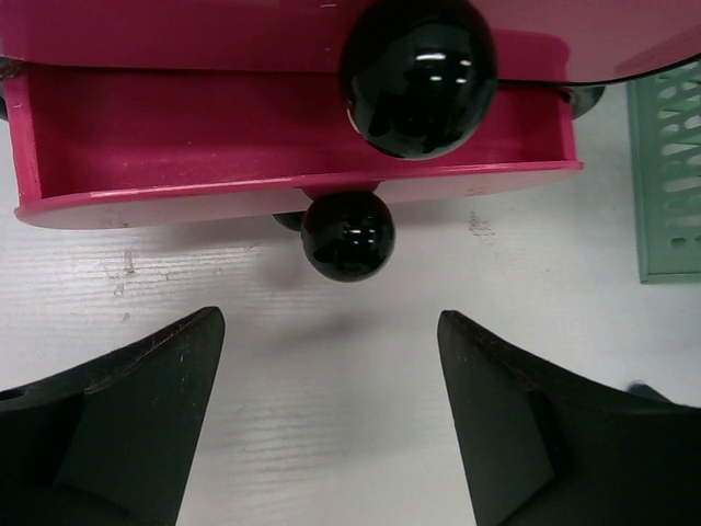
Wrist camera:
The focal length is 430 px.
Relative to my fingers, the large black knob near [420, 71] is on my right.
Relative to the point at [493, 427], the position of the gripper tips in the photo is higher.
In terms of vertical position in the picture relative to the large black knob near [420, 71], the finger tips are further down.
